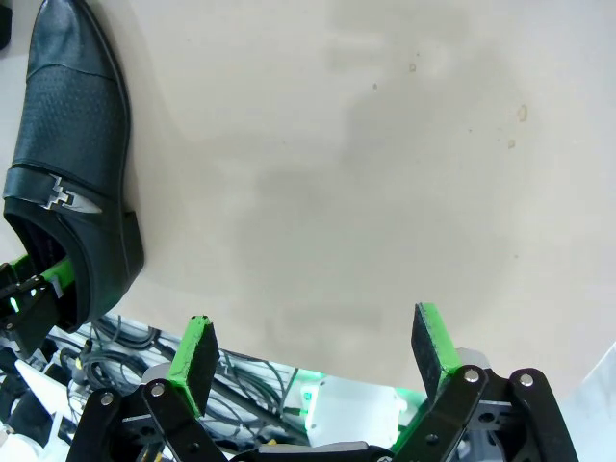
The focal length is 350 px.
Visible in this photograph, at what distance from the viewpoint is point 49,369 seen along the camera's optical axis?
0.799 meters

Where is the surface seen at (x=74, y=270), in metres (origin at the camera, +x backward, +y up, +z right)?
(-0.215, -0.022, -0.171)

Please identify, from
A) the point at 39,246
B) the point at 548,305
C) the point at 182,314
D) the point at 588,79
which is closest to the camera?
the point at 588,79

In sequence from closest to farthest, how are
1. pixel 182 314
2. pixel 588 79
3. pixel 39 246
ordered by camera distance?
pixel 588 79 < pixel 39 246 < pixel 182 314

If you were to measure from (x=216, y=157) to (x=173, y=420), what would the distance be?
0.650ft

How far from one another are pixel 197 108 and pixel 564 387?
0.465 meters

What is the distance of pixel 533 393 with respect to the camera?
0.255 feet

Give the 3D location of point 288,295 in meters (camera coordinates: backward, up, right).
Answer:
(-0.297, -0.047, -0.018)

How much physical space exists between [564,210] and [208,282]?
303mm

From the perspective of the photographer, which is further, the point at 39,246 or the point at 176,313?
the point at 176,313

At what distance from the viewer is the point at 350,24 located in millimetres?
182

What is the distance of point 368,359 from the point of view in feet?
1.054

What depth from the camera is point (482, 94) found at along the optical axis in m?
0.188

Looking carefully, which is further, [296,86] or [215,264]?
[215,264]

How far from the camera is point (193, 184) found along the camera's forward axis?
258 millimetres

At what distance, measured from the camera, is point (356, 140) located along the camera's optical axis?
0.721ft

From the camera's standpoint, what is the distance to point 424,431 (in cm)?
7.3

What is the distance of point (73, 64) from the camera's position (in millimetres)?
186

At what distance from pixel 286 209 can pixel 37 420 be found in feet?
4.438

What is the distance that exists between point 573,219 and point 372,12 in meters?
0.206

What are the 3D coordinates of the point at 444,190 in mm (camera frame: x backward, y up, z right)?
(-225, 34, 92)

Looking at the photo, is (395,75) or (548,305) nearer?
(395,75)
